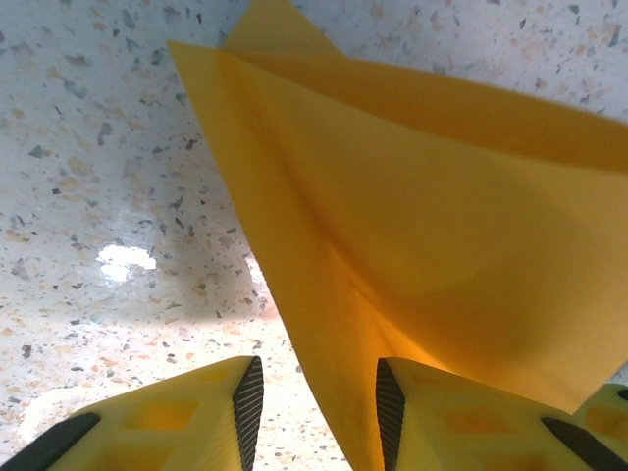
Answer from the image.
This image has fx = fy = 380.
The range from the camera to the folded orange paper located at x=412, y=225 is 99 mm.
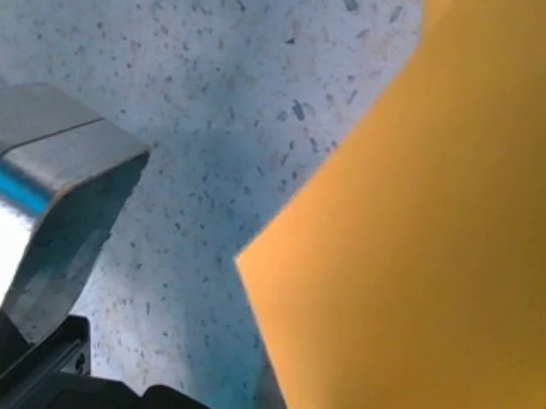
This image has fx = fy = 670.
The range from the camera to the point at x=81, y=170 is 96 mm.
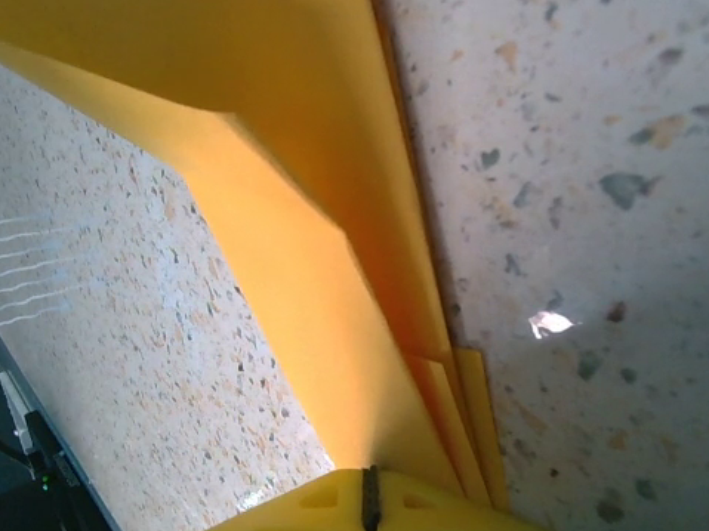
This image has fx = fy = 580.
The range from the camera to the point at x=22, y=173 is 251 mm.
